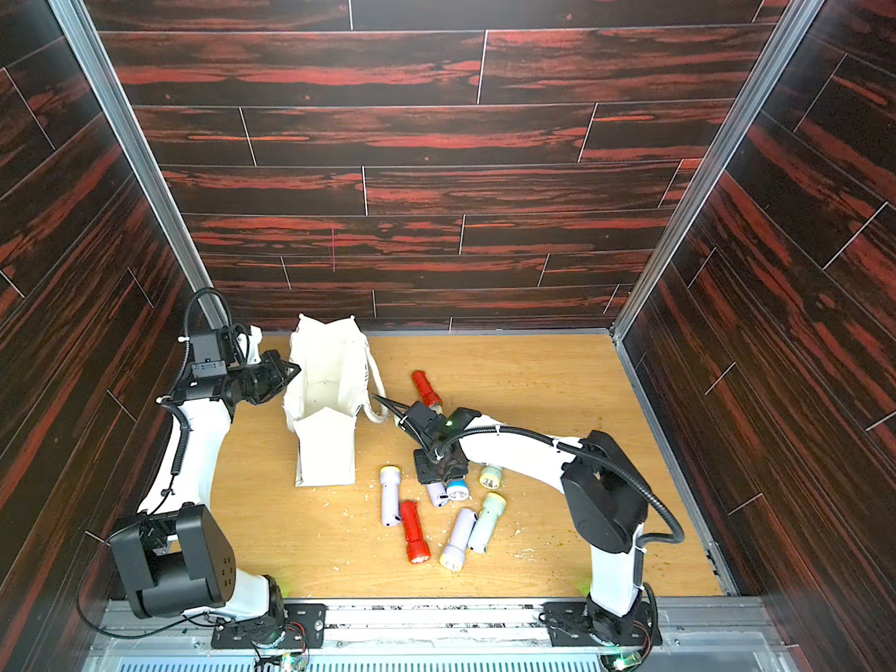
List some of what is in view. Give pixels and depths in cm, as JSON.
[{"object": "red flashlight front", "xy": [418, 550], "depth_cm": 80.9}, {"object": "lavender white flashlight front", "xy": [452, 556], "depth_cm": 80.5}]
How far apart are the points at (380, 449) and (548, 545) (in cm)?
41.4
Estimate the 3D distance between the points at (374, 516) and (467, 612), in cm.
25.7
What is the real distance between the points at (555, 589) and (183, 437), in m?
0.73
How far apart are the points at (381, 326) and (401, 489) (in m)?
0.51
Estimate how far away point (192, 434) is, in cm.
51.5
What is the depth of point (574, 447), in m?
0.51
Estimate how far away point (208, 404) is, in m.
0.56
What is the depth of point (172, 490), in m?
0.45
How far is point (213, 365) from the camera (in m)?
0.64
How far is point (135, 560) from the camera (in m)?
0.41
